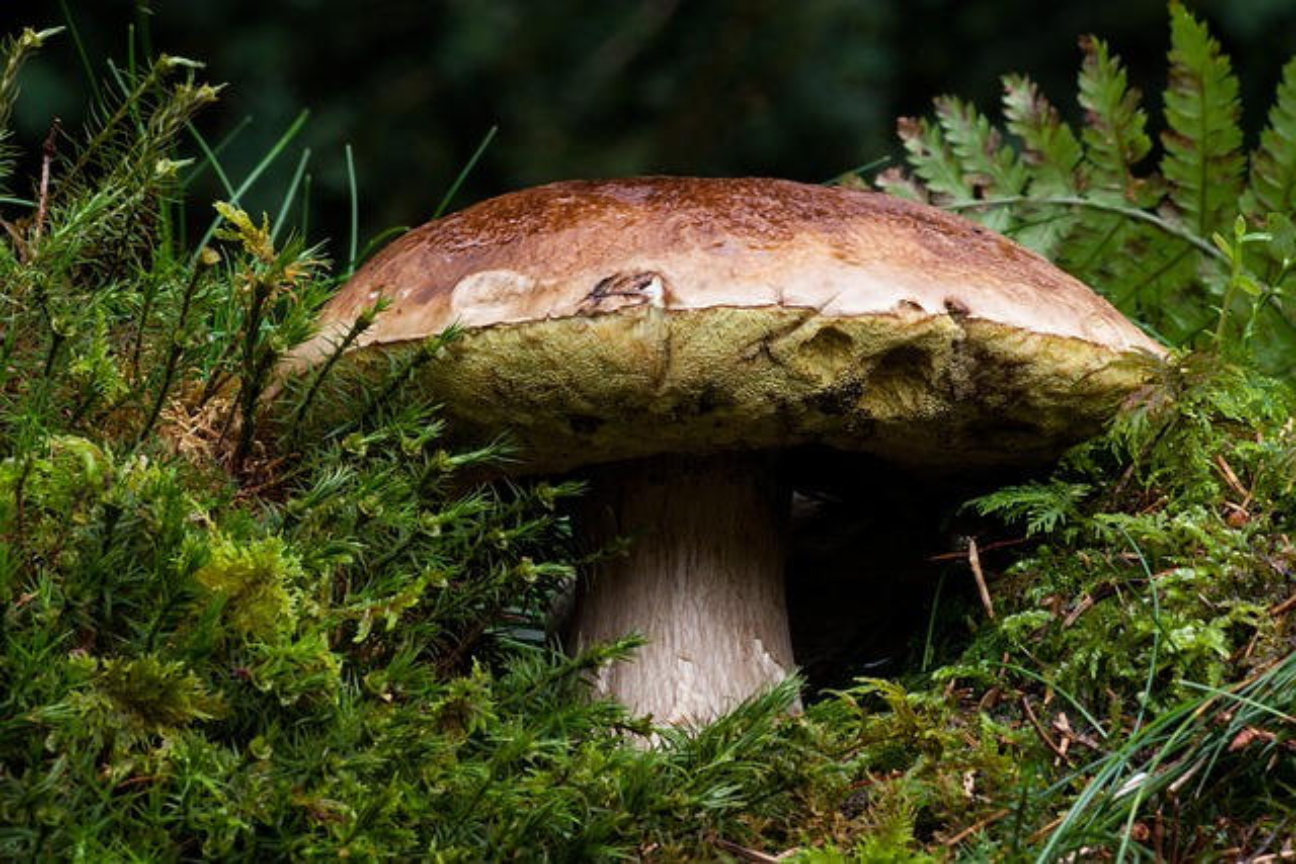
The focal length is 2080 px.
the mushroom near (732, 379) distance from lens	37.2 cm
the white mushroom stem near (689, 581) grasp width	4.1 cm
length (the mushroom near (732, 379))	15.8 cm
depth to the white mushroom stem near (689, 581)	42.6 cm
